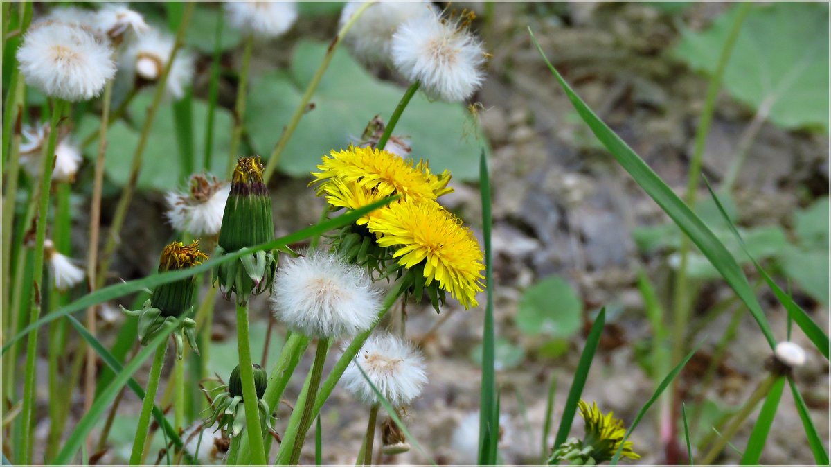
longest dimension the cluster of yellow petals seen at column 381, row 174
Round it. 4 centimeters
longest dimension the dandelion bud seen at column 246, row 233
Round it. 4 centimeters
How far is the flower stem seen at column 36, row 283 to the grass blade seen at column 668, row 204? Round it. 21 centimeters
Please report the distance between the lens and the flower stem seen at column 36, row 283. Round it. 35 centimeters
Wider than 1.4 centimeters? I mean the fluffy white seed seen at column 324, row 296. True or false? true
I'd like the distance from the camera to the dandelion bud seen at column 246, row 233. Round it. 26 centimeters
